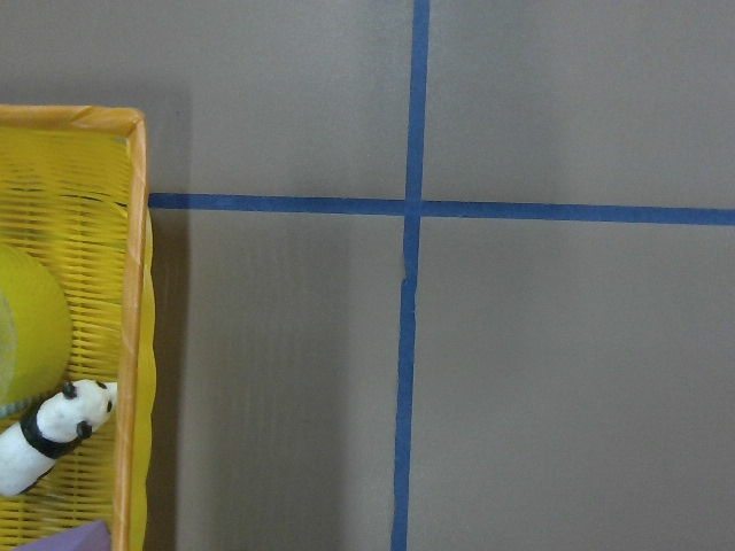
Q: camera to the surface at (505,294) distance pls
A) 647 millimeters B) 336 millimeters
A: B
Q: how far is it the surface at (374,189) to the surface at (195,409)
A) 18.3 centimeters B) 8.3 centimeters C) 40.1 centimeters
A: A
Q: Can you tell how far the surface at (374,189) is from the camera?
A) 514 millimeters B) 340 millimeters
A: B
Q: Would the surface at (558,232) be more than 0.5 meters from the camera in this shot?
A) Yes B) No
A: B
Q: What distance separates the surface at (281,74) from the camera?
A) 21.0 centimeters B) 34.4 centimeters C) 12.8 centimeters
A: B
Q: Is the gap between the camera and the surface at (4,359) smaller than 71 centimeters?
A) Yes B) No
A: A
